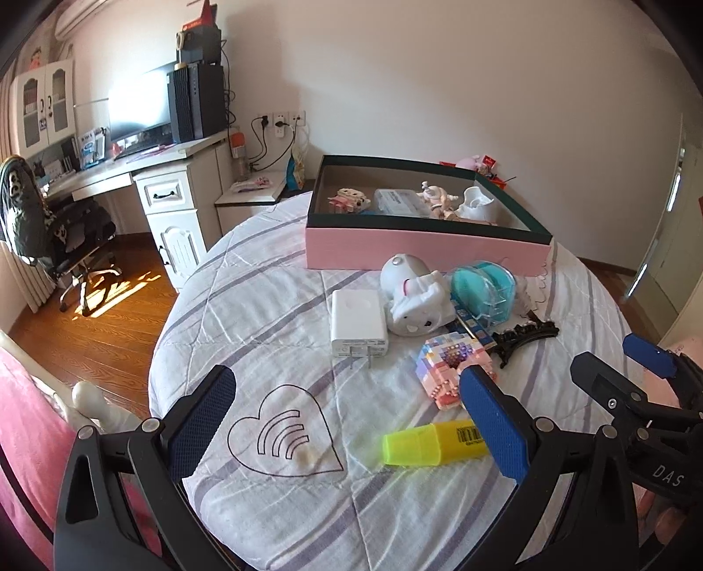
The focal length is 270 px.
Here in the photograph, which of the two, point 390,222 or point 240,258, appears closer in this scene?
point 390,222

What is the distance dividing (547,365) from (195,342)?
291 millimetres

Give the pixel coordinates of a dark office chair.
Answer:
[57,229]

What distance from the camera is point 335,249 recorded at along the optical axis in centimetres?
25.3

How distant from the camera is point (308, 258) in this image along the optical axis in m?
0.26

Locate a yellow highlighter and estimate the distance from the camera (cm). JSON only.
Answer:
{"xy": [422, 444], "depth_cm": 12.5}

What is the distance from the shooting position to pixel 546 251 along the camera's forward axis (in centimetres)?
25.4

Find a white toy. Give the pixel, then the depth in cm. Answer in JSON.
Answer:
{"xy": [413, 299], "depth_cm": 18.5}

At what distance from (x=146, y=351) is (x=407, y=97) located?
174.1 centimetres

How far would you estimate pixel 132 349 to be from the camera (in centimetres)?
94.7

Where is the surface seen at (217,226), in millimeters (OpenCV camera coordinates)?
(-595, -289, 1142)

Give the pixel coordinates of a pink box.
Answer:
[418,251]

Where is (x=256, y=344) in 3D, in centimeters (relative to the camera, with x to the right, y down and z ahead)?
(-6.5, 4.1, 18.9)

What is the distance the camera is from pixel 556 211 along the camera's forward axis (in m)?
1.42

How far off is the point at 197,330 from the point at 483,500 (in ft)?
0.77

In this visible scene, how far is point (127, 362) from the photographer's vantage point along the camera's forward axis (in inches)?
35.19

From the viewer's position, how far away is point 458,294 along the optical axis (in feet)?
0.71

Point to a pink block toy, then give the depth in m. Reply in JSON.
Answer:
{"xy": [444, 369], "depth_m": 0.156}

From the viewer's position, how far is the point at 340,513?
10.5 cm

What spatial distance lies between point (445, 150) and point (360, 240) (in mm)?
1344

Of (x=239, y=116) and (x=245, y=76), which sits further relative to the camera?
(x=239, y=116)

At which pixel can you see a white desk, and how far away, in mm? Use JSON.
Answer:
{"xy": [167, 176], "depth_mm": 824}

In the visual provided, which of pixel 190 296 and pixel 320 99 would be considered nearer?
pixel 190 296
